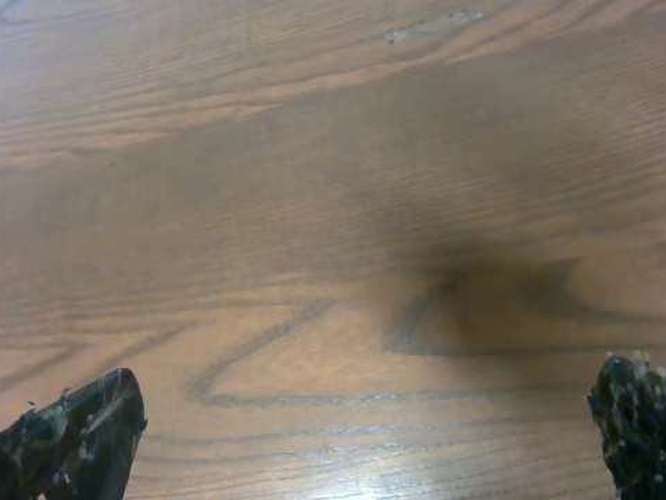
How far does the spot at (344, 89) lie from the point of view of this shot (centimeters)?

37.5 cm

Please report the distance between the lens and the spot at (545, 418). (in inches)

9.7 in

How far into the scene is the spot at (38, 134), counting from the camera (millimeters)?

456 mm

